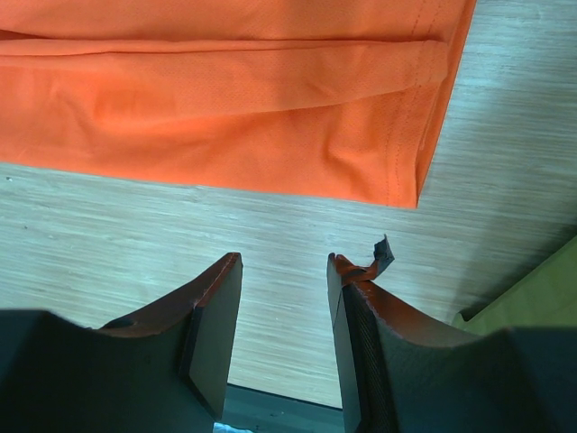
[INFO] distance from fingertips to the orange cloth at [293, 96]: 8.7 centimetres
